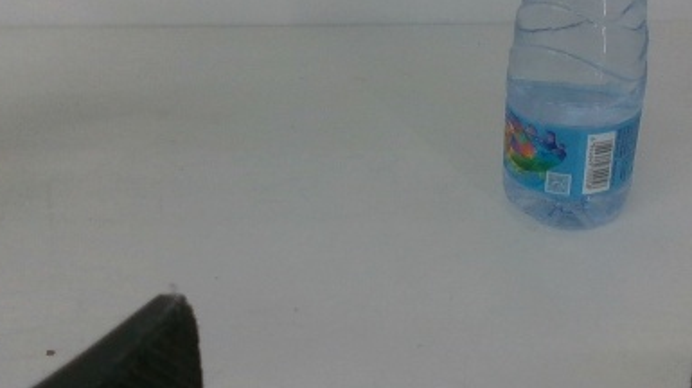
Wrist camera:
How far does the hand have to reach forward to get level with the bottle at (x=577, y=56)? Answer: 9.8 in
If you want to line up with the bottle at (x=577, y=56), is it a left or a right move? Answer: right
